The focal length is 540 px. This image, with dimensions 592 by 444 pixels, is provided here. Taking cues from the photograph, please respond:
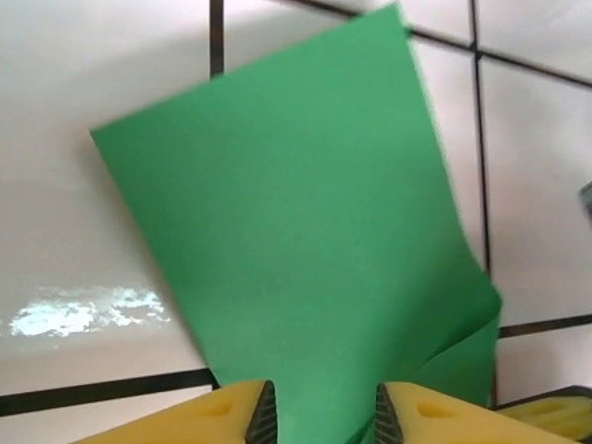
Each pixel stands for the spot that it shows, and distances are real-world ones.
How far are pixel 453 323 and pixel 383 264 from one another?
3.4cm

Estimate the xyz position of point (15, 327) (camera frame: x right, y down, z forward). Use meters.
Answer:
(-0.055, 0.021, 0.109)

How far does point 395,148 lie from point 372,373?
2.62 inches

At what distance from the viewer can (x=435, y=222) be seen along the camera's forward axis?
170 millimetres

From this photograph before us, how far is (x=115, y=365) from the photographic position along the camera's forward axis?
11.8cm

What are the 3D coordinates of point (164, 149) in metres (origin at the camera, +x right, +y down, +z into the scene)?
(-0.030, -0.017, 0.126)

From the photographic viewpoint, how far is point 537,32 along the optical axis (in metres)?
0.212

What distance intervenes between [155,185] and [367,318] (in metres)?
0.070

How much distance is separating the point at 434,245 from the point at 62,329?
0.354 ft

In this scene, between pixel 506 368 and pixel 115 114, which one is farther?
pixel 506 368

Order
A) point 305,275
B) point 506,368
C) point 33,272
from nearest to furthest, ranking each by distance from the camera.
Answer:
point 33,272, point 305,275, point 506,368

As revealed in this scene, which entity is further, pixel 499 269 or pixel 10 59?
pixel 499 269

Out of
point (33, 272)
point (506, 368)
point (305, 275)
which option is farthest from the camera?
point (506, 368)

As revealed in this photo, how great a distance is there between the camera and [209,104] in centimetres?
13.3

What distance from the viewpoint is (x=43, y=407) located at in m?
0.110

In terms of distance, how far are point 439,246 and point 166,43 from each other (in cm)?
10.0

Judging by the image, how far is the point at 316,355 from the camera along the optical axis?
0.473 ft

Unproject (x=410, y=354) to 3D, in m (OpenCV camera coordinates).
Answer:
(0.034, 0.040, 0.161)

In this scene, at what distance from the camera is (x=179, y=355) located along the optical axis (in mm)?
126

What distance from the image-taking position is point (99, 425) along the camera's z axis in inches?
4.55

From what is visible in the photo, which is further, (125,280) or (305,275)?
(305,275)

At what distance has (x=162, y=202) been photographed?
0.125m

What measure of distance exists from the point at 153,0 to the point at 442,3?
103 millimetres
